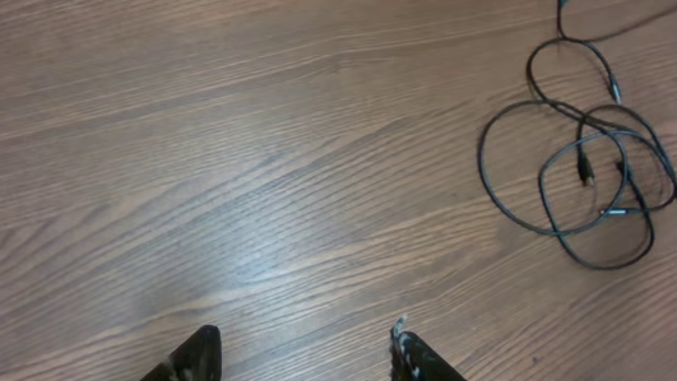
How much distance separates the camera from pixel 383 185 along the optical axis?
1.614 feet

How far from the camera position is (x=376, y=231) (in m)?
0.475

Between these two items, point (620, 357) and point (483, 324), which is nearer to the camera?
point (483, 324)

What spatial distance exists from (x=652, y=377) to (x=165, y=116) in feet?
2.193

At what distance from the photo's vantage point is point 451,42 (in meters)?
0.577

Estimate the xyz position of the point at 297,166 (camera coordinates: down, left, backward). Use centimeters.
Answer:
(-2.7, 4.7, -46.8)

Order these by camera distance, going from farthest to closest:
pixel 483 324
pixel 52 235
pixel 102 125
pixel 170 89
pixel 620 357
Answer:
pixel 620 357
pixel 483 324
pixel 170 89
pixel 102 125
pixel 52 235

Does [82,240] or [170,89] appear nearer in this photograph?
[82,240]

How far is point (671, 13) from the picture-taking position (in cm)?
72.5

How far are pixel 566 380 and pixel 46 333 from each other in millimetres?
565

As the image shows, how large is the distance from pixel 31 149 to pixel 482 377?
53.6 cm

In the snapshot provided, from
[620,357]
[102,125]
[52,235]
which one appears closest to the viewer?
[52,235]

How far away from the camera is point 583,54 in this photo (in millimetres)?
643

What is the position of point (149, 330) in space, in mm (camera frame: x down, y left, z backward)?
(135, 181, -382)

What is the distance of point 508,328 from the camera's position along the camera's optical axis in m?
0.493

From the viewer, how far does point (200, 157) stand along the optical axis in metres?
0.439

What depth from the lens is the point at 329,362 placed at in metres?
0.423

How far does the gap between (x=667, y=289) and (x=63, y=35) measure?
2.656 ft

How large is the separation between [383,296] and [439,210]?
0.126m

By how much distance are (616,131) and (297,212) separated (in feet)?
1.600

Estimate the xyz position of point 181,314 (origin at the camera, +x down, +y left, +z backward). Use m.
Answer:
(0.122, 0.154, -0.394)

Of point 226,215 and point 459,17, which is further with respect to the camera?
point 459,17

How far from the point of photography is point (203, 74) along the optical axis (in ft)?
1.520
